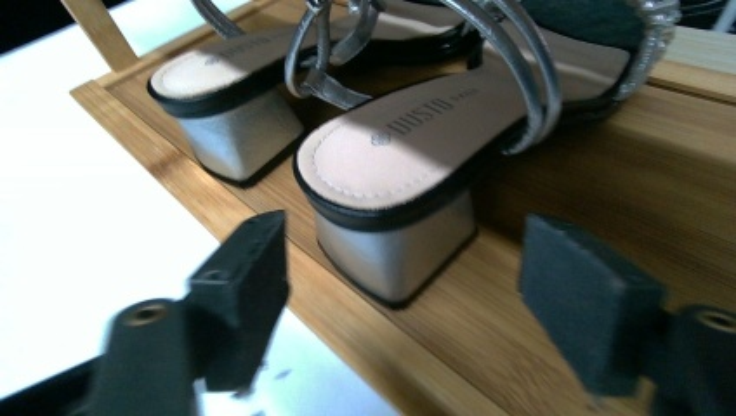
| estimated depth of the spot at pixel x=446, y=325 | 13.7 centimeters |
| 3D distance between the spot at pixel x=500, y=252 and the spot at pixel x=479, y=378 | 5.2 centimeters |
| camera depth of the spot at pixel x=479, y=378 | 12.3 centimeters |
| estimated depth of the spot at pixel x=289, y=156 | 21.1 centimeters |
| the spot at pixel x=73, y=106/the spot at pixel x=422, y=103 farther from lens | The spot at pixel x=73, y=106 |
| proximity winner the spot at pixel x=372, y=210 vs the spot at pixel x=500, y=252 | The spot at pixel x=372, y=210 |
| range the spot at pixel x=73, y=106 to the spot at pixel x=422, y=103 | 27.4 centimeters |
